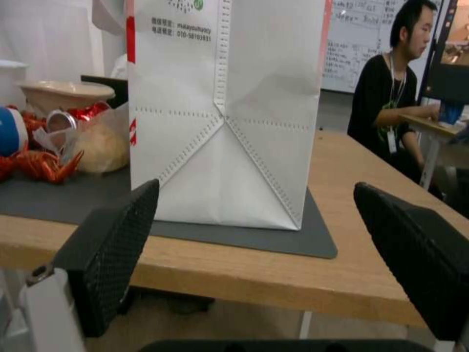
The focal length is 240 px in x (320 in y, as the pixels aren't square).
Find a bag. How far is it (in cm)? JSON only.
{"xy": [225, 72], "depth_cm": 23.3}
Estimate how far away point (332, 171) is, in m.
0.43
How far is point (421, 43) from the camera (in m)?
1.44
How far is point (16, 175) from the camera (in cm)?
31.9
